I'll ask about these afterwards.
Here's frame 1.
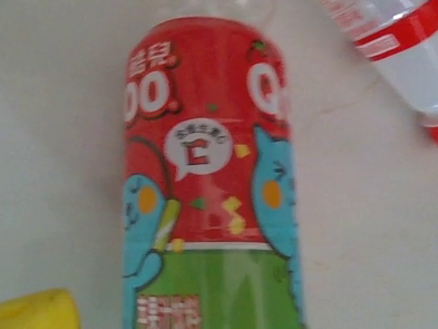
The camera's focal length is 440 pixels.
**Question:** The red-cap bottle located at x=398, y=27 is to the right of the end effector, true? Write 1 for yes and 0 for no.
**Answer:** 1

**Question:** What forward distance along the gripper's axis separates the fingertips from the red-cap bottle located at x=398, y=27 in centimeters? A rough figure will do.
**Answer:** approx. 13 centimeters

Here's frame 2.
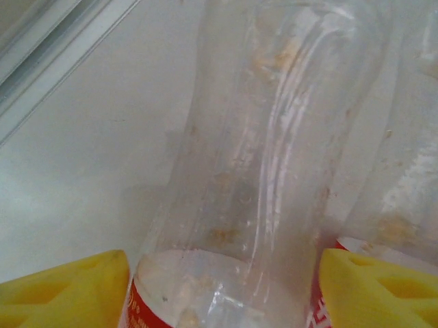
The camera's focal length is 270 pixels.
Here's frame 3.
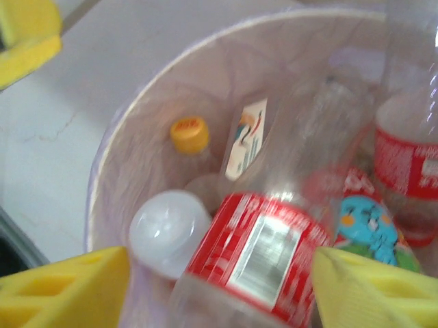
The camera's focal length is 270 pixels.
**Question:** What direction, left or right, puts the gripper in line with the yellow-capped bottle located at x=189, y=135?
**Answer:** left

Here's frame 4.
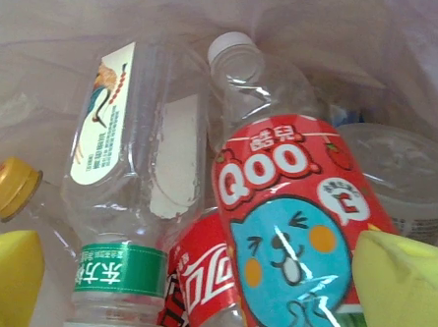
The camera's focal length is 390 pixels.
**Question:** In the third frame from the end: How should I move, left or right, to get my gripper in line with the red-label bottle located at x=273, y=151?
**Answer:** right

